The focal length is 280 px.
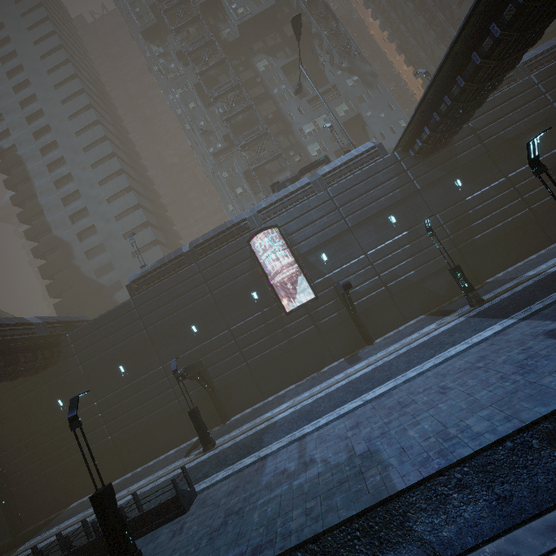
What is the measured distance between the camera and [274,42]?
1583 inches

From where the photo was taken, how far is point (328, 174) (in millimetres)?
22750

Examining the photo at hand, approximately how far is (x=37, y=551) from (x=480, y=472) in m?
15.5

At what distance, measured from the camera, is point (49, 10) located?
4628cm

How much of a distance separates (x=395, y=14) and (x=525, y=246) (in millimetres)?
53044

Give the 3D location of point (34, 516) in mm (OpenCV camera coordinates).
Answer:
(-18805, 18403, 21453)

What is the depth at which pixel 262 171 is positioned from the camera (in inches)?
1533

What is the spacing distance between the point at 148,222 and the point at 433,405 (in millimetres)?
40285

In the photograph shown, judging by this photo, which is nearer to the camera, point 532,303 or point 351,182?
point 532,303

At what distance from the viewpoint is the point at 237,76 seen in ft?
126

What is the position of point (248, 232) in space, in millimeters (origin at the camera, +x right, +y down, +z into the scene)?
(-2378, -3727, 22719)

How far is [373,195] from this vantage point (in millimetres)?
21672

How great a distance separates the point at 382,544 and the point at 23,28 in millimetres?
73502

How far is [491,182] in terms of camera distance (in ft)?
69.5

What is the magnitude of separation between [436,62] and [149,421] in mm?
62999

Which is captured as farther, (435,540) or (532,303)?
(532,303)

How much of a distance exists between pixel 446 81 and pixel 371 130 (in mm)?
24547

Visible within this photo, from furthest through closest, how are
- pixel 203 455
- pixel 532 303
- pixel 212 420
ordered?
pixel 212 420 → pixel 203 455 → pixel 532 303

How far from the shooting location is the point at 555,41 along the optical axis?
2248cm

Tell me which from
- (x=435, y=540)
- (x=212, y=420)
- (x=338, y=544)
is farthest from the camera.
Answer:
(x=212, y=420)

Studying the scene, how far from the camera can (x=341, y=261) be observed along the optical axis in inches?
848

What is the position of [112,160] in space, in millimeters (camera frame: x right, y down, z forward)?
(-23924, -17017, 40188)
